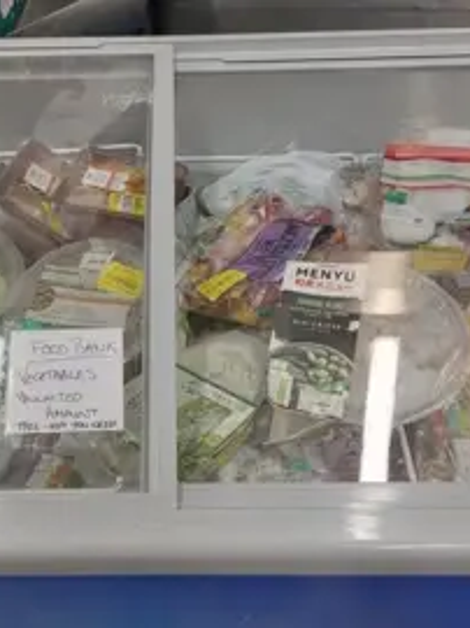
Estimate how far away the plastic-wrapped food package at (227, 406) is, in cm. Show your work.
Edges: (218, 331), (217, 480)
Actual size ~ 16.9 cm
Size in pixels = sqrt((218 - 217)**2 + (480 - 331)**2) = 149 px
Focal length ~ 1020 px
Distance = focal length * actual size / size in pixels = 1020 * 16.9 / 149 = 115.7 cm
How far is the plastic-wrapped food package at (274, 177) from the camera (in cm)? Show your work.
Edges: (201, 190), (340, 185)
Actual size ~ 19.5 cm
Size in pixels = sqrt((340 - 201)**2 + (190 - 185)**2) = 139 px
Distance = focal length * actual size / size in pixels = 1020 * 19.5 / 139 = 143.1 cm
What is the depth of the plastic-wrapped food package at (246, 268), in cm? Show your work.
Edges: (282, 198), (197, 314)
Actual size ~ 18.5 cm
Size in pixels = sqrt((282 - 197)**2 + (314 - 198)**2) = 144 px
Distance = focal length * actual size / size in pixels = 1020 * 18.5 / 144 = 131.0 cm
